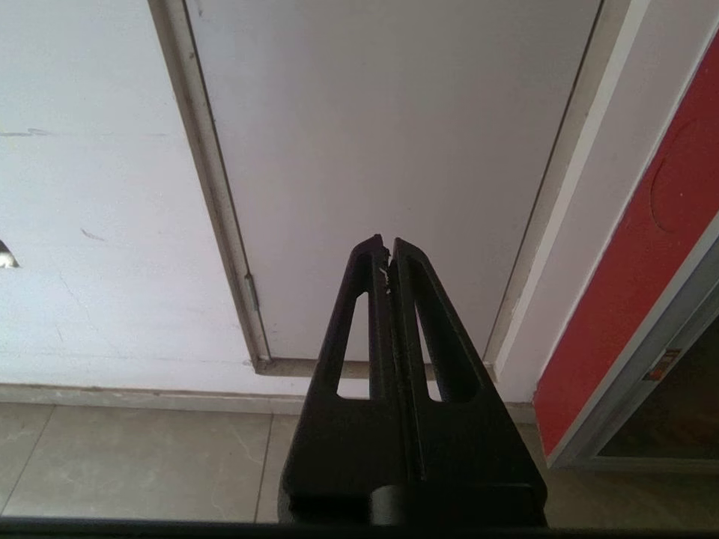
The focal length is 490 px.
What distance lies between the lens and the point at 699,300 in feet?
2.10

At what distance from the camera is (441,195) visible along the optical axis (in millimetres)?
808

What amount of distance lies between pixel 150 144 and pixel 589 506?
1.16m

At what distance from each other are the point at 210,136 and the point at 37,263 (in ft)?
1.55

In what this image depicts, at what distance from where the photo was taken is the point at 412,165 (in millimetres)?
769

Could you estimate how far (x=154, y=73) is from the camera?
65.4 cm

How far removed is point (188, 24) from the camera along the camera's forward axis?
0.64 metres

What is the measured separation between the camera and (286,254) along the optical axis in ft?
3.02

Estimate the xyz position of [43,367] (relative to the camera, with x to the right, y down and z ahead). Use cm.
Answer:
(-79.4, 24.6, 119.7)

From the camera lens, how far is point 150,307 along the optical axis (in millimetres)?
1003

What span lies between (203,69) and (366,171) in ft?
0.92

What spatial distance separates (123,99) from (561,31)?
23.24 inches

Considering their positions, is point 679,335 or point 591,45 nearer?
point 591,45

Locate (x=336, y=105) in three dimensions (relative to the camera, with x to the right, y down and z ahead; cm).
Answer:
(-3.3, -23.4, 70.6)

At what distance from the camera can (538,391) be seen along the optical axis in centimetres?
110.7

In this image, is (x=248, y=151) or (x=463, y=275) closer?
(x=248, y=151)

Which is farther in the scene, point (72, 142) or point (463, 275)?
point (463, 275)
